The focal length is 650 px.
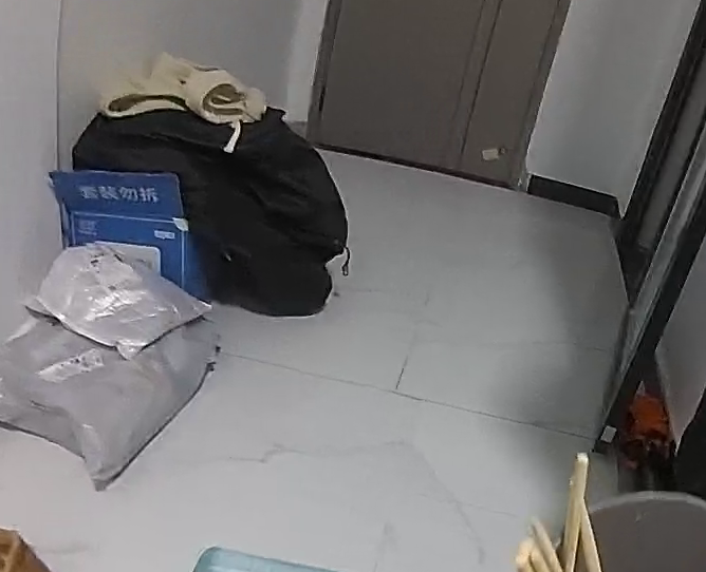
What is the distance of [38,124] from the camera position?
3.609 feet

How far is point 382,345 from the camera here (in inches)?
54.96

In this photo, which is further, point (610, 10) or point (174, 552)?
point (610, 10)

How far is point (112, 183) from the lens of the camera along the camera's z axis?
3.814 feet

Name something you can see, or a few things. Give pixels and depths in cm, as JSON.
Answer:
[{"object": "blue box", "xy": [127, 220], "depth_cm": 121.2}]

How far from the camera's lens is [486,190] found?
2.42m

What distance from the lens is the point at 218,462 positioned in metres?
1.04

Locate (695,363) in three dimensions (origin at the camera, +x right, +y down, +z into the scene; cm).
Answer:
(63.7, 13.0, 109.4)

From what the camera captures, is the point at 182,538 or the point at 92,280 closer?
the point at 182,538

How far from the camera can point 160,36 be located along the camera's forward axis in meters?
1.46

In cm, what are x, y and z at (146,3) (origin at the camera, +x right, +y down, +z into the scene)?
(-49.7, -65.4, 134.3)

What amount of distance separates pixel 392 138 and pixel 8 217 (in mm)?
1719

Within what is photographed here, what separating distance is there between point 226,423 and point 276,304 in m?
0.36

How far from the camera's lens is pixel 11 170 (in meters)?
1.05

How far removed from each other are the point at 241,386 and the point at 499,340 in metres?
0.61

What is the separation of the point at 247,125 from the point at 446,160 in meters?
1.40

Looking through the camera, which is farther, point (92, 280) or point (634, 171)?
point (634, 171)

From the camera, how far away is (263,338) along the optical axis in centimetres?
136.7
